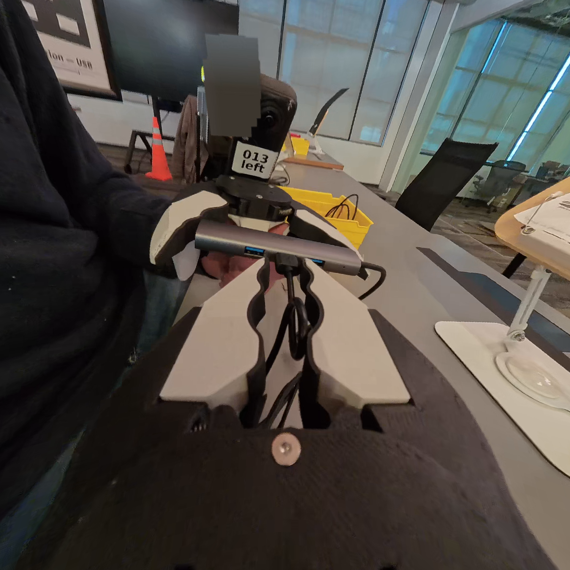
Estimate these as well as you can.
- How far would I have to move to get from pixel (67, 324) to pixel (489, 394) in a straight line? Report lengths in m. Leave out the unit.
= 0.487
- Say how much deeper pixel (135, 262) sits than pixel (197, 472). Report lengths in m. Leave out the unit.
= 0.279
- Pixel (489, 394) closer than pixel (67, 324)?
= No
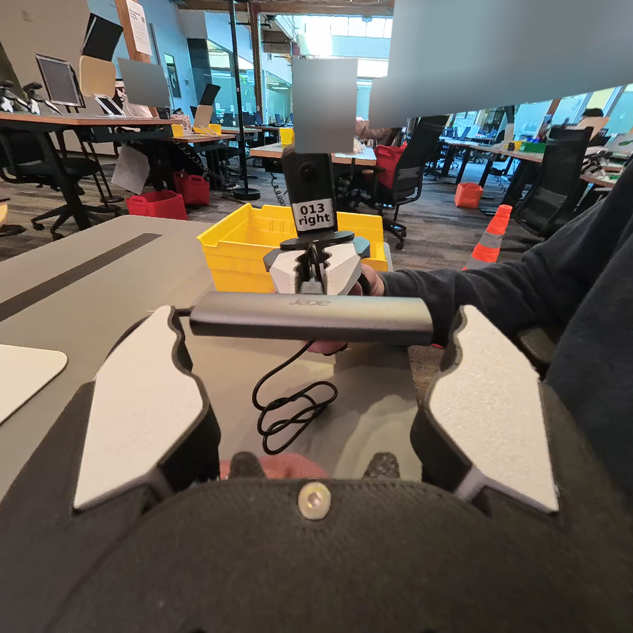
- How far would I have to move to get from pixel (18, 383) to pixel (140, 271) in a straight line? Report lengths in m. Leave out the unit.
= 0.269
- Say how much deeper pixel (18, 383) sits than pixel (347, 341). Report lengths in m. Leave out the unit.
= 0.169
- Pixel (243, 200) closer than pixel (140, 271)?
= No
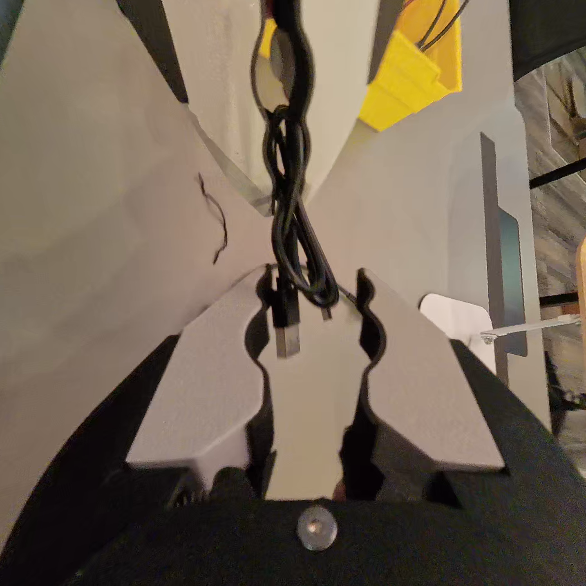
- How far would I have to move to get from pixel (460, 584) to pixel (350, 39) in a straight line? Report lengths in m. Leave out the unit.
= 0.138
- Say how much deeper pixel (335, 382) sits than pixel (119, 242). Report lengths in m. Leave out the unit.
= 0.074
- Pixel (572, 70) closer than pixel (356, 486)?
= No
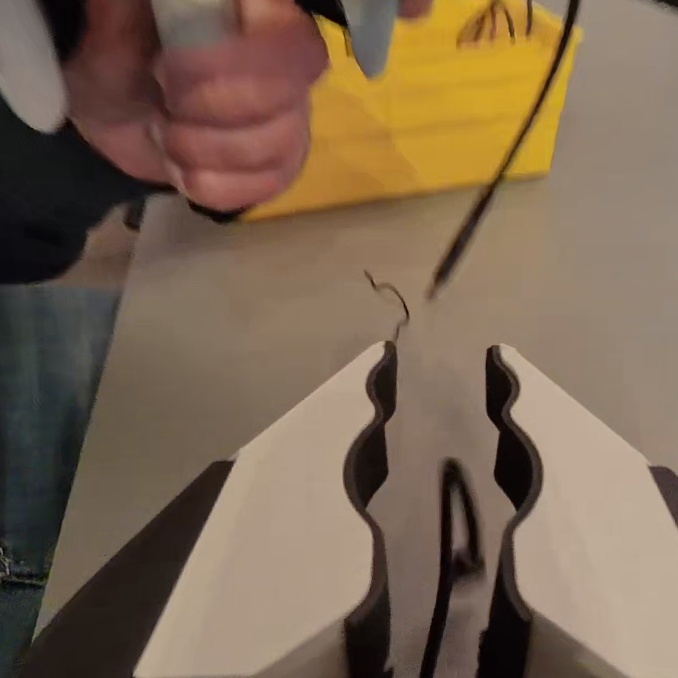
- How far would I have to move to get from pixel (439, 476) to pixel (513, 249) in a straight line? Report lengths in m. Leave out the unit.
= 0.203
- Say how much deeper pixel (75, 228) sits than pixel (647, 579). Report lengths in m. Leave out the unit.
= 0.255
- Pixel (545, 479) closer than pixel (513, 249)?
= Yes
